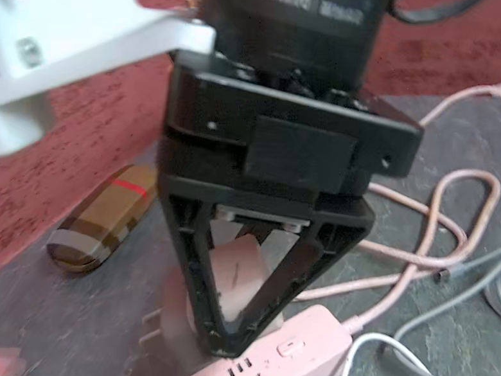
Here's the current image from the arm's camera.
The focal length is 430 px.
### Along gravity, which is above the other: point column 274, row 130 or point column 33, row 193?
point column 274, row 130

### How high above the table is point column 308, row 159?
about 20.8 centimeters

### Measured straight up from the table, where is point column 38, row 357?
about 0.0 centimeters

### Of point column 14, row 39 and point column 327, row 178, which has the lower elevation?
point column 327, row 178

